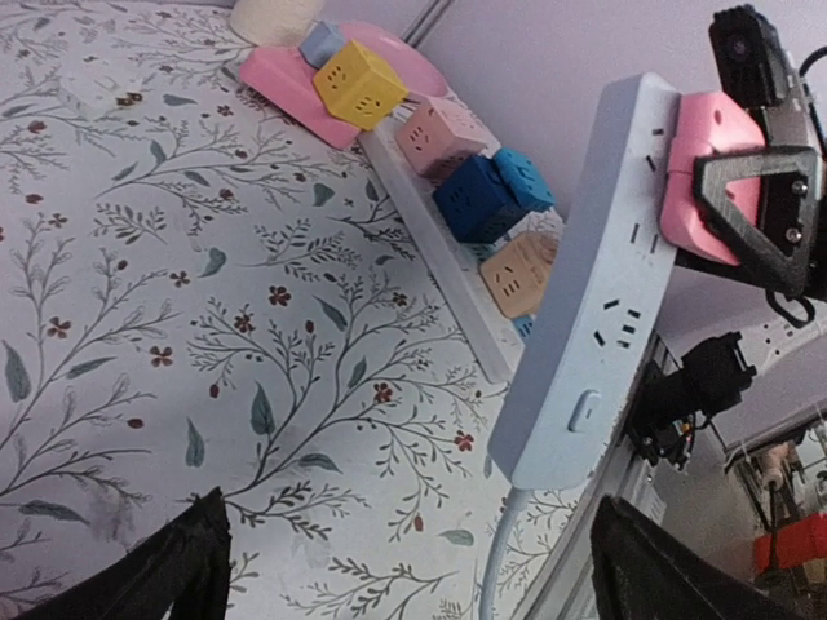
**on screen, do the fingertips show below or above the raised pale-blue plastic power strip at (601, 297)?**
In the shot, the fingertips are below the raised pale-blue plastic power strip at (601, 297).

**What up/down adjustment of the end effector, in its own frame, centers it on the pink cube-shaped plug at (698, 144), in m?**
The TCP, moving up or down in the gripper's own frame to center on the pink cube-shaped plug at (698, 144), needs to go 0.084 metres up.

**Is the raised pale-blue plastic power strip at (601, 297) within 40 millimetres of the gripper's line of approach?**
no

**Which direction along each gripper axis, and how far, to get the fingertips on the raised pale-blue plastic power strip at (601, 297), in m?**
Using the gripper's own axes, the move from the fingertips to the raised pale-blue plastic power strip at (601, 297) is 0.069 metres right, 0.025 metres up and 0.074 metres forward.

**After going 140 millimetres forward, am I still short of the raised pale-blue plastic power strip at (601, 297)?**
no

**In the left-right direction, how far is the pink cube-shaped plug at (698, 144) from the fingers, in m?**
Centering the tool tip on the pink cube-shaped plug at (698, 144) calls for a sideways translation of 0.105 metres right.

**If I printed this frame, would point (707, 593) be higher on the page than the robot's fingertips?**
No.

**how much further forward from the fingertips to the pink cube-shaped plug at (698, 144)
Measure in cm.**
The fingertips would draw level with the pink cube-shaped plug at (698, 144) after a forward move of 8.1 centimetres.

